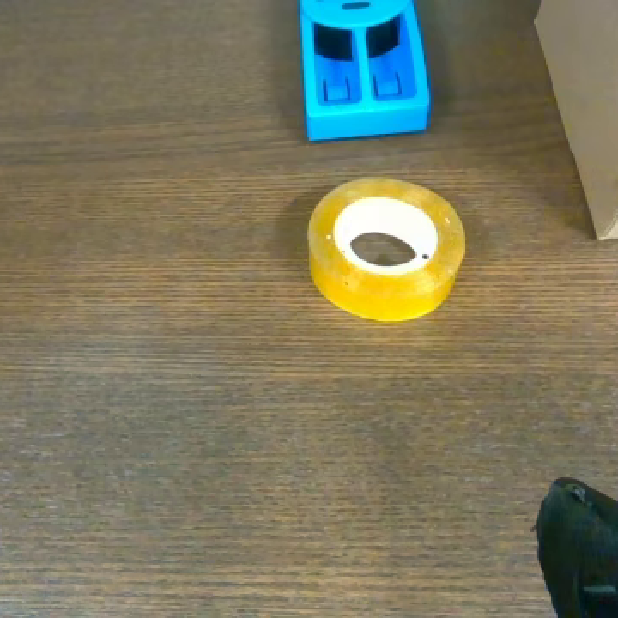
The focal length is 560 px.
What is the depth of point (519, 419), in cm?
18.6
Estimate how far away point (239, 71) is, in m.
0.28
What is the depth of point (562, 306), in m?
0.20
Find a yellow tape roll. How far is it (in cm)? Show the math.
Pixel: (390, 206)
Edge pixels: (309, 249), (464, 249)
Span in the image = 464 - 309 = 155 px
Real span ≈ 5.5 cm
Depth = focal length · real span / span in the image = 560 · 5.5 / 155 = 19.9 cm
